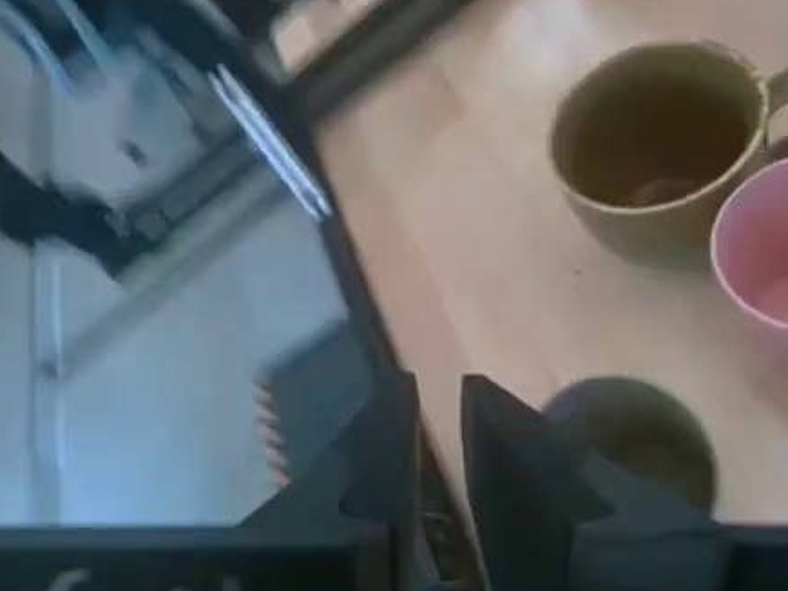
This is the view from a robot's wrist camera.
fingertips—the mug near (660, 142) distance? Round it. About 30 cm from the mug near (660, 142).
